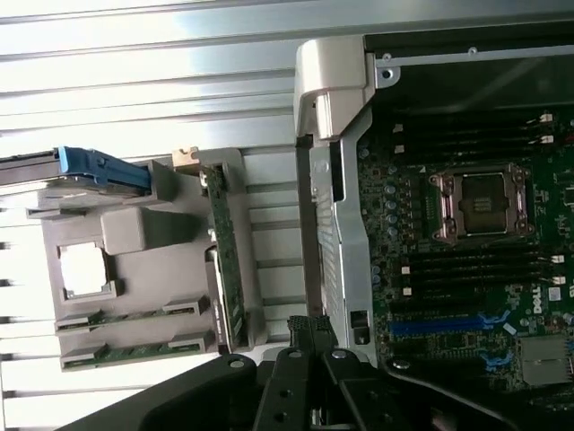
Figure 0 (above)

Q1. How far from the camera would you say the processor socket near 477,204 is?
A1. 34.8 cm

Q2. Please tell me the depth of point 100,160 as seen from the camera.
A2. 24.0 cm

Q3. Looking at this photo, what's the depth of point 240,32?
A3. 37.1 cm

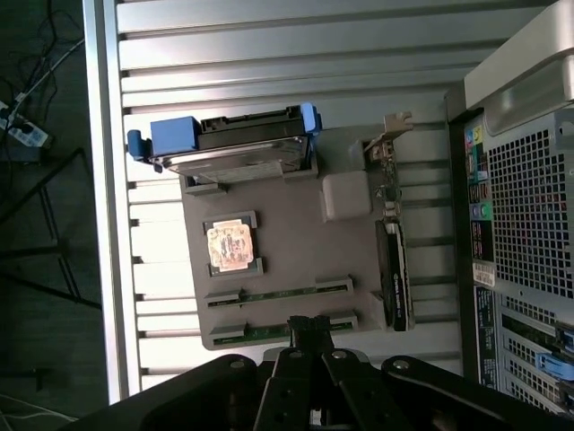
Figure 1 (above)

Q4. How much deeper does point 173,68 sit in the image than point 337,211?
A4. 15.1 cm

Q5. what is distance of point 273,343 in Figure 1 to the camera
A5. 36.2 cm

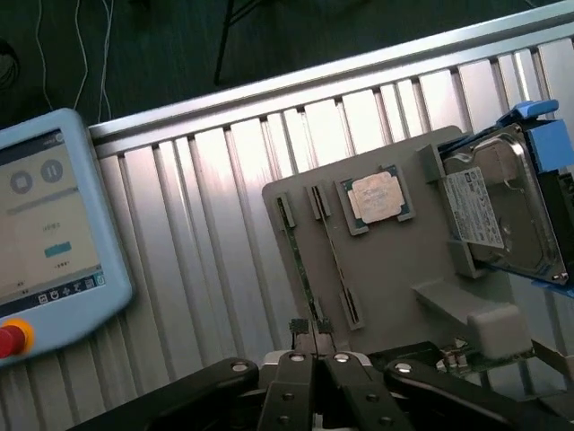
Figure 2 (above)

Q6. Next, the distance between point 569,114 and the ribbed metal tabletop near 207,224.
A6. 38.2 cm

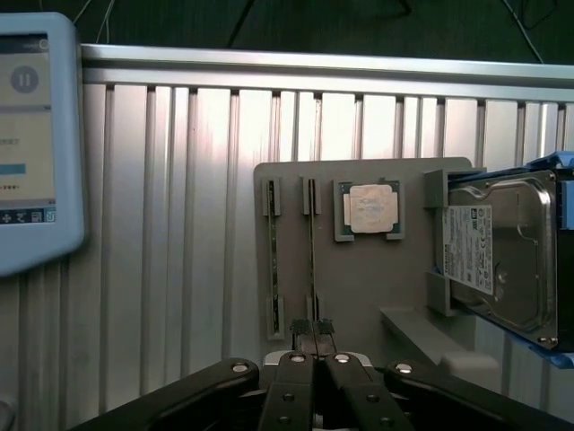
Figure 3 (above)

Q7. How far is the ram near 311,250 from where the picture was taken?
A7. 32.8 cm

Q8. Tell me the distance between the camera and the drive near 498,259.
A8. 23.2 cm

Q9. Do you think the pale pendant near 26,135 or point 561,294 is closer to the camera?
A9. Point 561,294

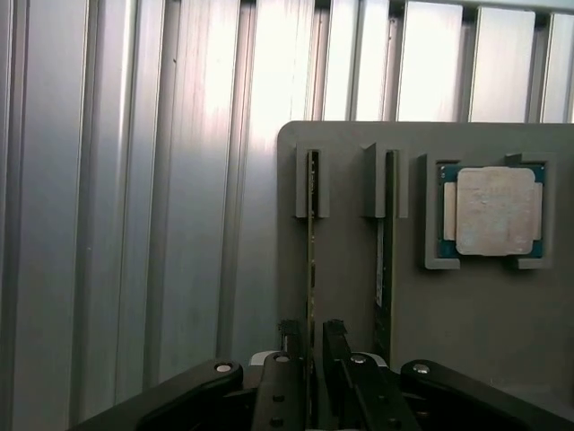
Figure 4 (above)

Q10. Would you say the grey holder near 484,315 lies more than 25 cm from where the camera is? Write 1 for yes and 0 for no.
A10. 0

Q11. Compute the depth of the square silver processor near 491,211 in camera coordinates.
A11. 17.1 cm

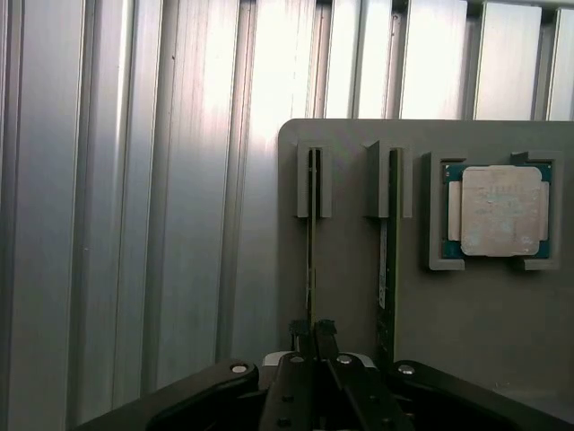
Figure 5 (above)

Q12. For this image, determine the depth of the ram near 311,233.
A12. 16.5 cm

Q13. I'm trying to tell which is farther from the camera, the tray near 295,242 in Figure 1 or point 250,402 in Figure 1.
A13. The tray near 295,242 in Figure 1

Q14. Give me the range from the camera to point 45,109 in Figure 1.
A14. 123.7 cm

